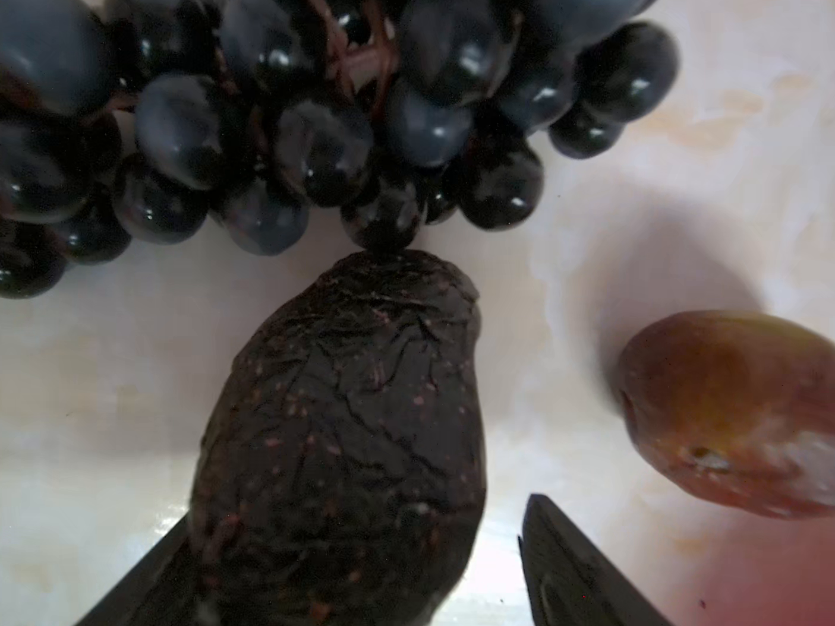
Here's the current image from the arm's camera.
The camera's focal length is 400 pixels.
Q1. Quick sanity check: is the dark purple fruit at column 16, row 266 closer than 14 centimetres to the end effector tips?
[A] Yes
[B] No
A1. A

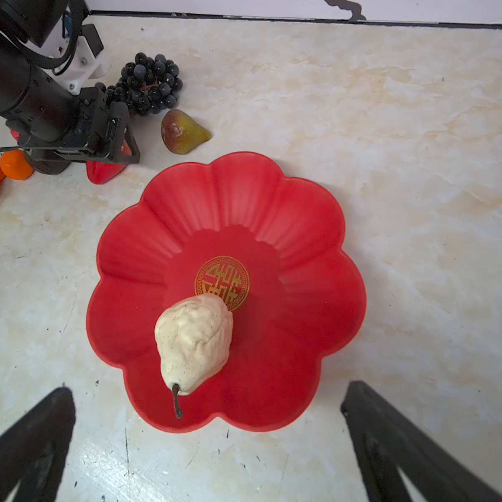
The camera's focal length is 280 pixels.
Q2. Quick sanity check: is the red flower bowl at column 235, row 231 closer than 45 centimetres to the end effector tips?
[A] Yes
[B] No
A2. A

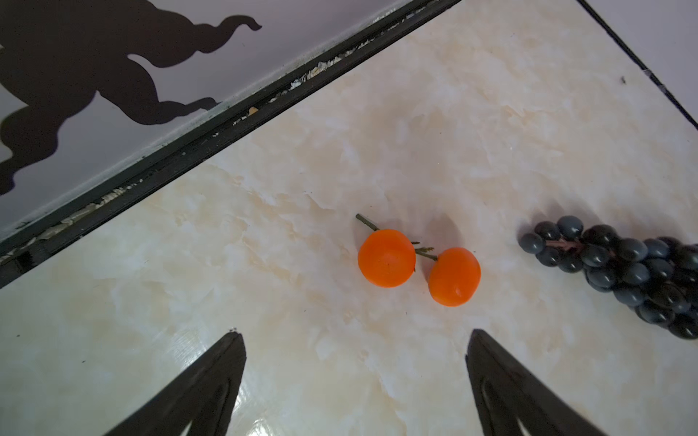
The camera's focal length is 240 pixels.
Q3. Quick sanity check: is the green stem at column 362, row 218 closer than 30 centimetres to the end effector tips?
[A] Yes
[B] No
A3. A

